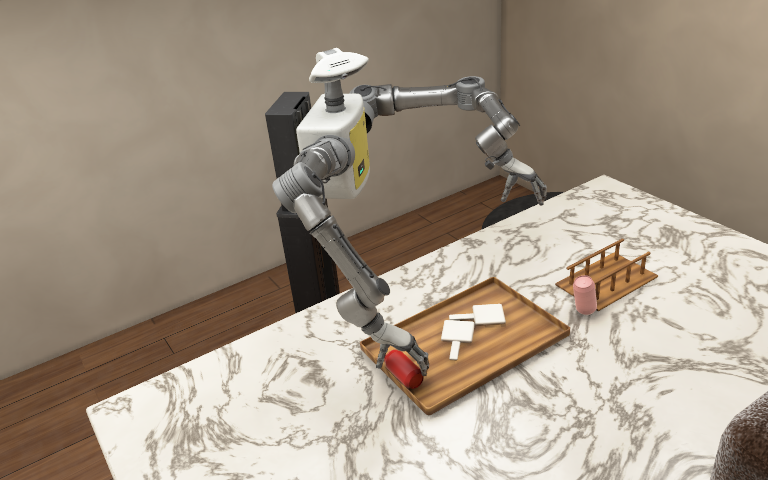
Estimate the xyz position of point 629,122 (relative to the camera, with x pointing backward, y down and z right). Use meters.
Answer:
(-3.443, -0.589, 1.231)

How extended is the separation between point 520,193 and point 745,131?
1.498 meters

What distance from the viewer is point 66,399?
9.901 ft

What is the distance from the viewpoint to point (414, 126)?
154.22 inches

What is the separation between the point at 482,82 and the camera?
2405 millimetres

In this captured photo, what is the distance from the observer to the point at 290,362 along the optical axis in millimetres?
2001

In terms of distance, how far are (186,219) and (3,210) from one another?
0.792 metres

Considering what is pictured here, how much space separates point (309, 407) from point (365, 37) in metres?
2.224

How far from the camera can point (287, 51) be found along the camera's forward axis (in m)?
3.290

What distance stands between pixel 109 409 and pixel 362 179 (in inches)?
41.88

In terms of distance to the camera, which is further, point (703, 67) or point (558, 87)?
point (558, 87)

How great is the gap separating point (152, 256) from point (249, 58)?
1.060 metres

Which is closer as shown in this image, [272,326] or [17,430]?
[272,326]

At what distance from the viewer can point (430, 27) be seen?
3.699 m

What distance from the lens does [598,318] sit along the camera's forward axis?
2.057 metres

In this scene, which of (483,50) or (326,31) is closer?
(326,31)

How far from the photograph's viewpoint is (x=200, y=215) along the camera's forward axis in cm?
338.8

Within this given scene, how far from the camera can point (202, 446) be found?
175.8cm

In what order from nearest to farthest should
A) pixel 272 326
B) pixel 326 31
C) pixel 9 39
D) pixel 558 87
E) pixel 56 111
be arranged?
pixel 272 326, pixel 9 39, pixel 56 111, pixel 326 31, pixel 558 87

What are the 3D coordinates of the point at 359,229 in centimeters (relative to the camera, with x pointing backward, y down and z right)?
(-400.3, -6.1, -14.3)

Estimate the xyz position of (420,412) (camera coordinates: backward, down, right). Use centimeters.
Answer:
(-179.6, 45.1, 9.5)

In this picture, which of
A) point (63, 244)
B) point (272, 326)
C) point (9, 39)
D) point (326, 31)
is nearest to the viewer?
point (272, 326)

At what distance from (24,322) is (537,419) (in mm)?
2441
